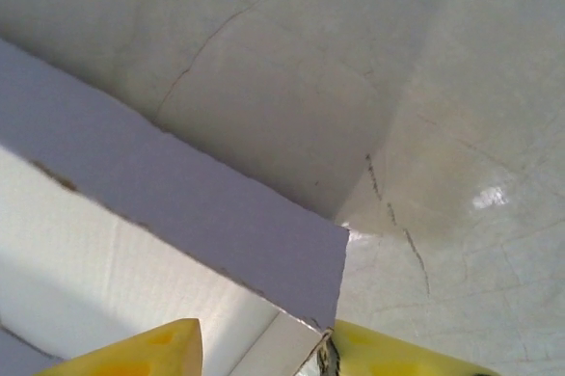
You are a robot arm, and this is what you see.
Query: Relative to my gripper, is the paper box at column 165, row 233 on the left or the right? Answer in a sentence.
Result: Aligning the TCP with the paper box requires a shift to the left.
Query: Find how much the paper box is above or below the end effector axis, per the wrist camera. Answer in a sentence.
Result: On the wrist cam picture, the paper box is away from where the fingers aim, vertically, by 3.0 cm up.
